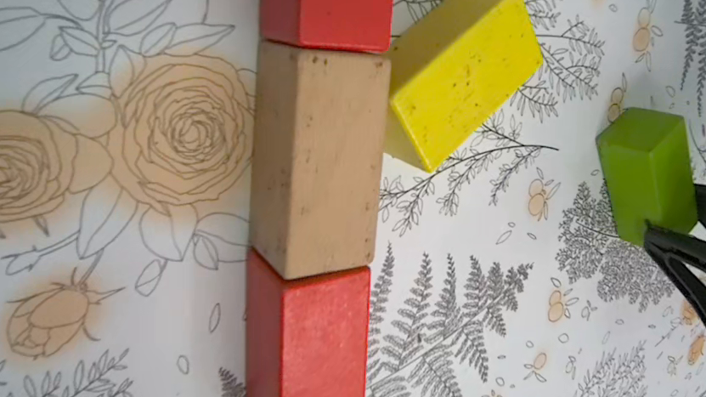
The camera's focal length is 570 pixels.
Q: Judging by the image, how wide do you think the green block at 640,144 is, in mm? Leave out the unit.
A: 40
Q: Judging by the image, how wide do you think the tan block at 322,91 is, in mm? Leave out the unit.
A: 37
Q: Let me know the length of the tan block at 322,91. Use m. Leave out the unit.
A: 0.059
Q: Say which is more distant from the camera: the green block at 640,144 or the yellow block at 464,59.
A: green block
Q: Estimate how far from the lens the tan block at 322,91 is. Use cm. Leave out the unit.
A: 15.3
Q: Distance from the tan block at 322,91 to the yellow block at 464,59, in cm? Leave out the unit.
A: 4.9
